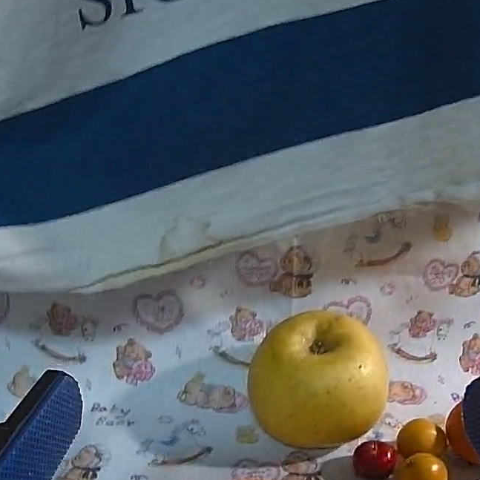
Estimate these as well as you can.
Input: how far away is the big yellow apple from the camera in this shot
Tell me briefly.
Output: I'd say 23.5 centimeters.
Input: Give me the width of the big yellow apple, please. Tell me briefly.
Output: Somewhere near 8.1 centimeters.
